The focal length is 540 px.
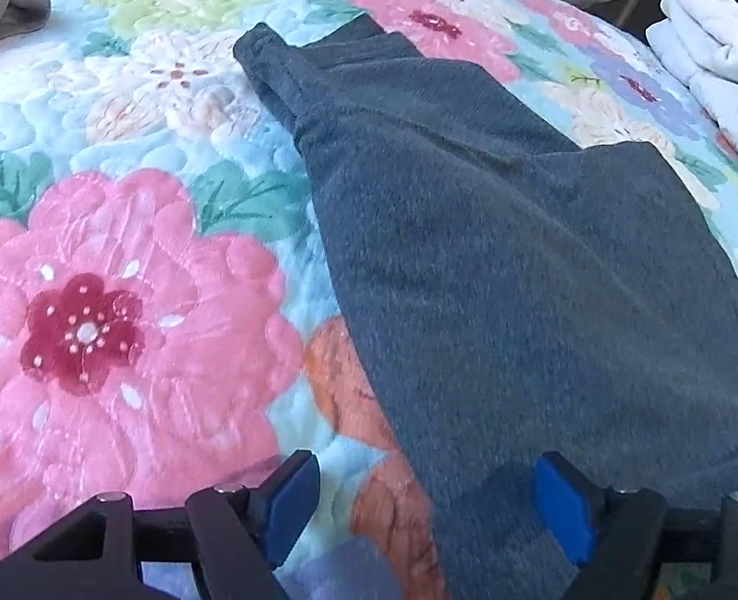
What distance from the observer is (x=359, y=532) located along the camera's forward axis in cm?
14.7

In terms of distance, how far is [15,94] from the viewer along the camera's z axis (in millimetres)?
239

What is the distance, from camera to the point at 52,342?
0.529ft

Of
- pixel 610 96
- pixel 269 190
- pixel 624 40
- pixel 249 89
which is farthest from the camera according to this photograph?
pixel 624 40

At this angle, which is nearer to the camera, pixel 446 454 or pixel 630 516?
pixel 630 516

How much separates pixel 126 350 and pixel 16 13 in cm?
30.5

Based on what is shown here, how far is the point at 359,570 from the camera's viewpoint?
13.9cm

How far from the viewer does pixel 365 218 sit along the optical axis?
8.02 inches

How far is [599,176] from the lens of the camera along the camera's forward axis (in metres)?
0.27

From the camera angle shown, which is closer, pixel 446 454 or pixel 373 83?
pixel 446 454

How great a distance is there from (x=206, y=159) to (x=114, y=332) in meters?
0.10

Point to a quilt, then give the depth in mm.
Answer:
[91,340], 166 mm

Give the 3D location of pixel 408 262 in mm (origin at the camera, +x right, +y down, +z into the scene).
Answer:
(14, -14, 196)

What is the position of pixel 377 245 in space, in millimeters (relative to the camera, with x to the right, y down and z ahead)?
(3, -20, 199)

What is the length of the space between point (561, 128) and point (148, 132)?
0.906 feet

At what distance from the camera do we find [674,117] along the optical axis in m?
0.49

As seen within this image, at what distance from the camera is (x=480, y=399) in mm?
167

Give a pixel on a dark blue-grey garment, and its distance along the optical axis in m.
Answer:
(509, 268), 0.196 m

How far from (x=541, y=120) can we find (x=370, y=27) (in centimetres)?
13.5
